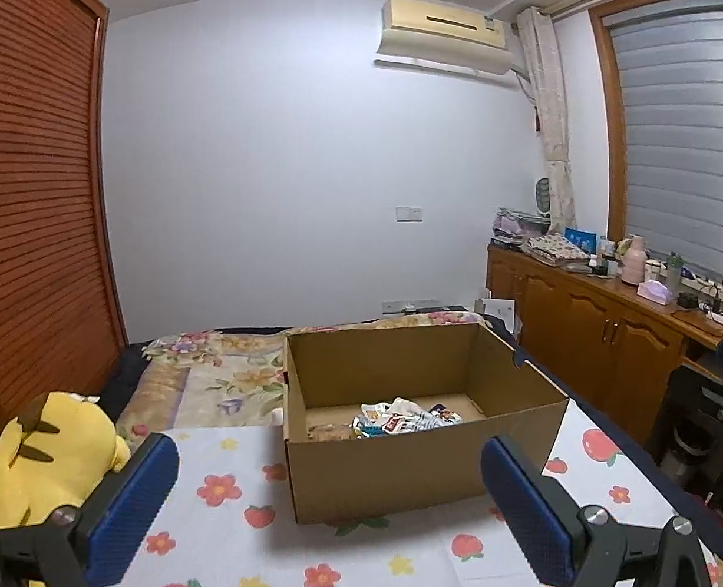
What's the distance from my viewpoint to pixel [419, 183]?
2.16 m
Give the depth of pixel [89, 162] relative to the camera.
0.87 m
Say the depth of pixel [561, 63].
1.73 m
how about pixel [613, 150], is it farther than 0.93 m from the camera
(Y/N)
Y
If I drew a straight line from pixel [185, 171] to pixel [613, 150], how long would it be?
2.42 m
